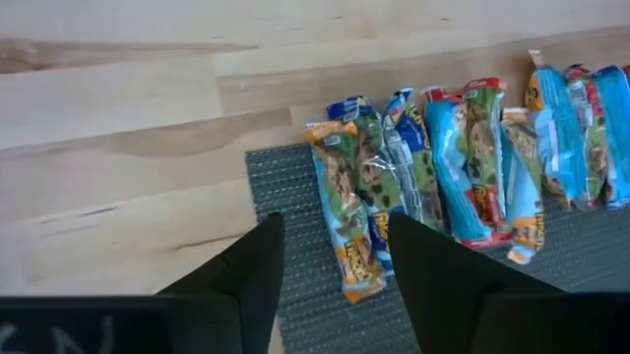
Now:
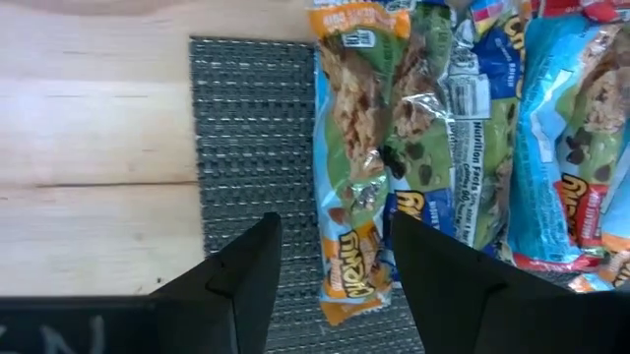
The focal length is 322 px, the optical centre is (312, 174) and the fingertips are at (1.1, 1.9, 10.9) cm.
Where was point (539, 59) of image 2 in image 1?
[434, 125]
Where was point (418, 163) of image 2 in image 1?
[380, 195]
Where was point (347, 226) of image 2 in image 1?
[348, 237]
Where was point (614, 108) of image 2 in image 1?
[484, 143]
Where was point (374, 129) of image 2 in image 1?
[350, 182]
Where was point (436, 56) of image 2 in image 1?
[374, 138]
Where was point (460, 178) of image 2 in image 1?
[409, 199]
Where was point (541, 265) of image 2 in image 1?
[477, 243]
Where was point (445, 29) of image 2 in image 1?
[376, 124]
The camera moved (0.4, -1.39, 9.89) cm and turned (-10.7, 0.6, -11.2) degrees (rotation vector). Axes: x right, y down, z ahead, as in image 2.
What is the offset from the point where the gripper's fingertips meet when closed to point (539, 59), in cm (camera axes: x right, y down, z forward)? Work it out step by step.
In image 1: (434, 125)
Lens distortion: small
Corrected for the turn = (434, 125) rotated by (10.7, -0.6, 11.2) degrees = (448, 88)
Shift in x = 448 - 539 = -91 px
Pixels from centre = 448 - 312 = 136 px
Depth = (focal length * move right - pixels from centre * move ahead) / shift = (322 * 0.4 - 136 * 9.89) / (-91) = (128.8 - 1345.04) / (-91) = -1216.24 / (-91) = 13.4 cm
Right of the camera ~ 9.6 cm
Down from the camera ~ -4.9 cm
From the fingertips = (right, down, depth) - fingertips = (9.6, -4.9, 13.4) - (1.1, 1.9, 10.9) = (8.5, -6.8, 2.5) cm
Would closing now pinch that exact spot? no
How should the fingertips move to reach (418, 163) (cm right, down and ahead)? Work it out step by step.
In image 1: (380, 195)
Lens distortion: small
Corrected for the turn = (380, 195) rotated by (10.7, -0.6, 11.2) degrees = (377, 148)
Shift in x = 377 - 418 = -41 px
Pixels from centre = 377 - 312 = 65 px
Depth = (focal length * move right - pixels from centre * move ahead) / shift = (322 * 0.4 - 65 * 9.89) / (-41) = (128.8 - 642.85) / (-41) = -514.05 / (-41) = 12.5 cm
Right of the camera = (x - centre x) * depth / focal length = (418 - 312) * 12.5 / 322 = 4.1 cm
Down from the camera = (y - centre y) * depth / focal length = (163 - 174) * 12.5 / 322 = -0.4 cm
From the fingertips = (right, down, depth) - fingertips = (4.1, -0.4, 12.5) - (1.1, 1.9, 10.9) = (3.0, -2.3, 1.6) cm
Would closing now pinch that exact spot? no
